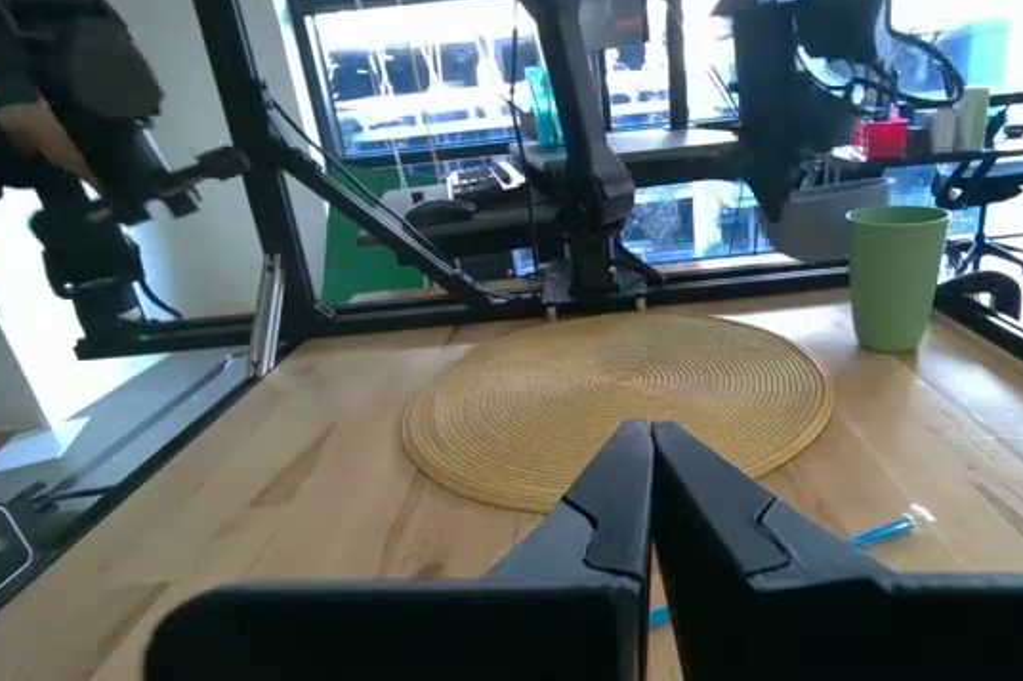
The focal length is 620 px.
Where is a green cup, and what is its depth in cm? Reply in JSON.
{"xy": [897, 233], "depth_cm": 52.1}
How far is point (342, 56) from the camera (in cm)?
321.1
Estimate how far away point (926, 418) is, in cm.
45.7
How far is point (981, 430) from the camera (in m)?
0.435
